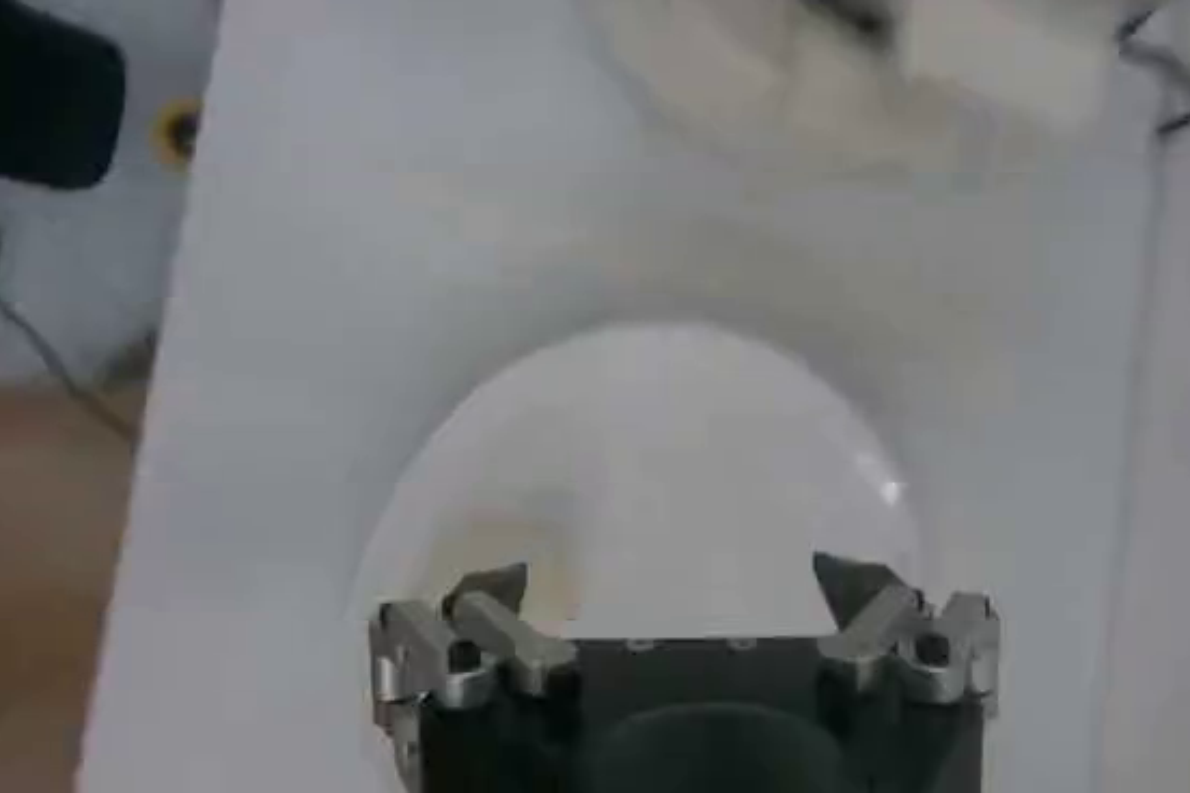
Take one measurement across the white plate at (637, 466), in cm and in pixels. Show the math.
Actual size ~ 27.2 cm
Opposite edges: (399, 481), (900, 481)
Apparent size = 900 - 399 = 501 px
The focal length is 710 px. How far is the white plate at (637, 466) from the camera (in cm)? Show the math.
Depth = focal length * actual size / apparent size = 710 * 27.2 / 501 = 38.5 cm
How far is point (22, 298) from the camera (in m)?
0.779
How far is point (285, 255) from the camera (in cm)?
33.9
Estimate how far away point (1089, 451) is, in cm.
46.9
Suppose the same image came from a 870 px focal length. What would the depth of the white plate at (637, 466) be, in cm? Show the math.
Depth = focal length * actual size / apparent size = 870 * 27.2 / 501 = 47.2 cm
